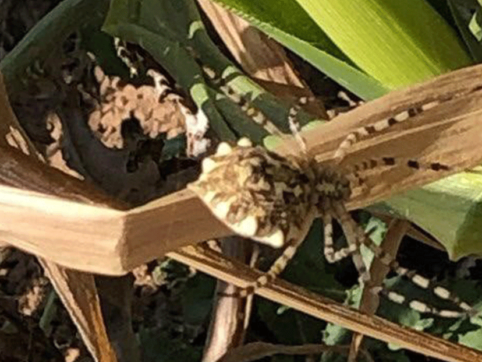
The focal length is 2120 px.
Can the hand, opened 2 inches, get around the spider seen at 303,199? -> Yes
Looking at this photo, what's the depth of the spider seen at 303,199 (inches)? Leave out the unit. -> 9.0
